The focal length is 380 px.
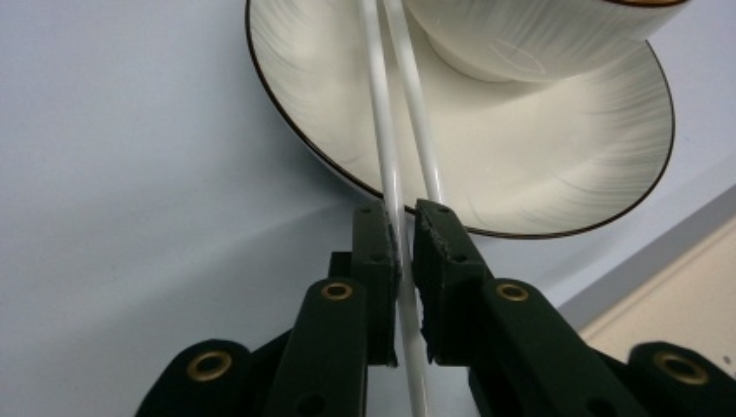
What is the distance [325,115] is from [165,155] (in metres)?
0.063

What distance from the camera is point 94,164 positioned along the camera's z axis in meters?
0.138

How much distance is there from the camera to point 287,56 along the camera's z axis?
152 millimetres

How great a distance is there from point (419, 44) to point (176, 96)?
0.111 m

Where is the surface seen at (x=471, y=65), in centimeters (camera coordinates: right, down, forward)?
(4.1, -5.7, 15.0)

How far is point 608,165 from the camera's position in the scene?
158mm

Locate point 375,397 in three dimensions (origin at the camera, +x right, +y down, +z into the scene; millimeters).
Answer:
(2, 62, 123)

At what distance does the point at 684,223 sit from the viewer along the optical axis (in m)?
0.174

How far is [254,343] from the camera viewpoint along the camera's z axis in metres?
0.123

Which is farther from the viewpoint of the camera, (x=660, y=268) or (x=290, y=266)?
(x=660, y=268)

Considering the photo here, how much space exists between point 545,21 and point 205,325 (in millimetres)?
145

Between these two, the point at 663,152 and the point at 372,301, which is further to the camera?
the point at 663,152

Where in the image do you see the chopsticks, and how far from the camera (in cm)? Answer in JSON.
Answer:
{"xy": [387, 157], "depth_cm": 11.0}

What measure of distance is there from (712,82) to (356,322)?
0.289 meters

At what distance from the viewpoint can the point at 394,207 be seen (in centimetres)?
10.0

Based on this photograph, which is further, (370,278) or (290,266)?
(290,266)

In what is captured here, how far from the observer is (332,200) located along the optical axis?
0.486ft

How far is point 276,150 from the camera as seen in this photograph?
0.503 feet
